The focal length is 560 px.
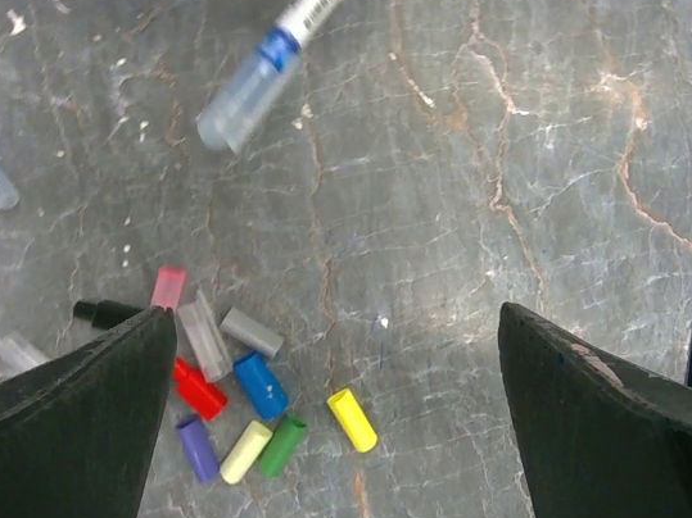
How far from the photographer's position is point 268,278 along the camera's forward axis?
0.276 meters

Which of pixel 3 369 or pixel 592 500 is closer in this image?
pixel 592 500

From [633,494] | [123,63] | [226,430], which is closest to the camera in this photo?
[633,494]

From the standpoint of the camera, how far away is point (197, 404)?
0.268m

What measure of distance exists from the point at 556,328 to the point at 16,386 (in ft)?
0.351

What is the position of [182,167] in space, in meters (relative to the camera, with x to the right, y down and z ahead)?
(-0.079, -0.045, 0.268)

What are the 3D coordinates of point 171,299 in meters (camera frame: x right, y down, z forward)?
(-0.084, 0.019, 0.268)

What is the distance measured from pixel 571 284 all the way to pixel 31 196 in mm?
272

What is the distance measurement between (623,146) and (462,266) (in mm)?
100

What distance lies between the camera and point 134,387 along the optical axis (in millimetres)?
119

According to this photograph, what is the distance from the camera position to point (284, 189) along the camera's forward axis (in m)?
0.271

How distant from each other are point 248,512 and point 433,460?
9.9cm

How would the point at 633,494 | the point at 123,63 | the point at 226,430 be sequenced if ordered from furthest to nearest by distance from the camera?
the point at 226,430, the point at 123,63, the point at 633,494

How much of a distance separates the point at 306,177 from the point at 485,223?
9.2 centimetres

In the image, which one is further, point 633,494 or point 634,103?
point 634,103

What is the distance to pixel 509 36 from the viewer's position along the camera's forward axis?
10.53 inches

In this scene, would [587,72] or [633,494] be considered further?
[587,72]

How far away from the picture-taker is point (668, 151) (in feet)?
0.907

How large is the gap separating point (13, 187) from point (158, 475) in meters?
0.159

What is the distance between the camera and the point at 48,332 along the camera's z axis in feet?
0.901

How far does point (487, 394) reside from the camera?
286 millimetres

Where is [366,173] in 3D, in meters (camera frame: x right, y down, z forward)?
(0.010, -0.042, 0.272)

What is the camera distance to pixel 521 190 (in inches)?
10.85
